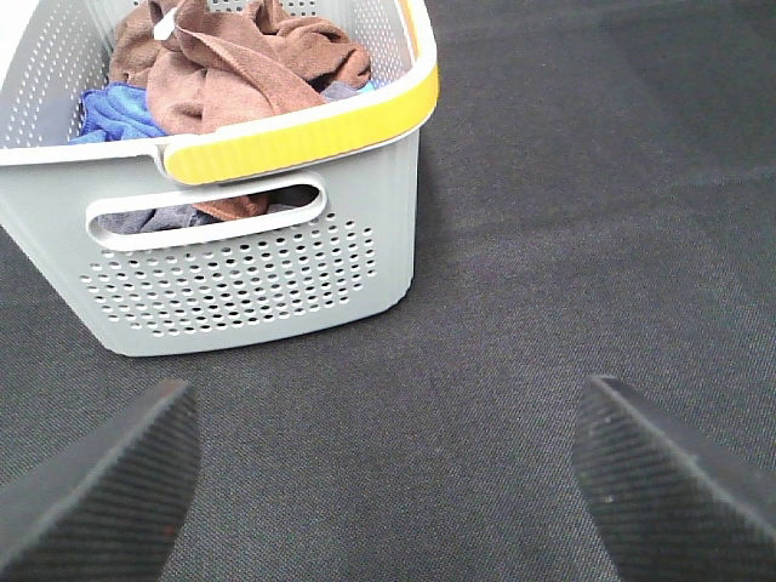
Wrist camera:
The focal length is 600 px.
How far forward, along the gripper's axis, is the reddish-brown microfibre towel seen at (243, 73) from the tips of the jaws?
A) 2.18 metres
B) 0.62 metres
C) 1.17 metres
D) 0.33 metres
D)
how far do the fingers have to go forward to get to the bright blue cloth seen at (115, 113)
A) 0.60 metres
B) 0.25 metres
C) 0.38 metres
D) 0.16 metres
C)
What's the forward offset of the small white tag seen at (171, 18) from the fingertips along the tool axis?
A) 0.36 metres
B) 1.17 metres
C) 0.54 metres
D) 0.80 metres
A)
